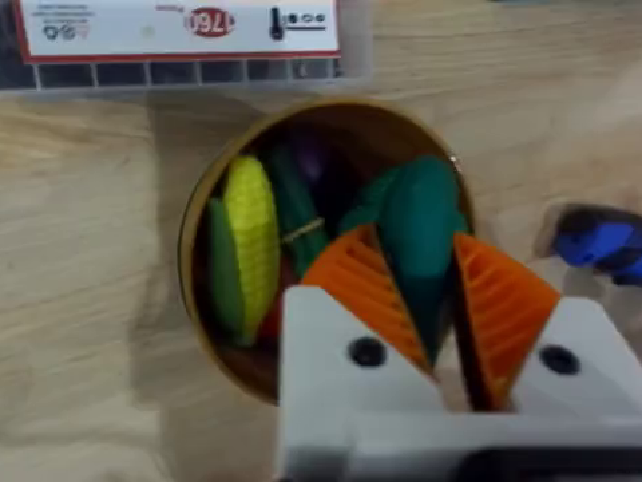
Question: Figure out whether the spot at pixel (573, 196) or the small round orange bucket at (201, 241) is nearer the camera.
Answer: The small round orange bucket at (201, 241), it seems.

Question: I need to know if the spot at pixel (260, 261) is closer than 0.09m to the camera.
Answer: no

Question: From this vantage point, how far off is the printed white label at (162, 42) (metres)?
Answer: 0.228m from the camera.

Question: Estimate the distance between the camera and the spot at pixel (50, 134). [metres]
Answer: It's about 0.239m away.

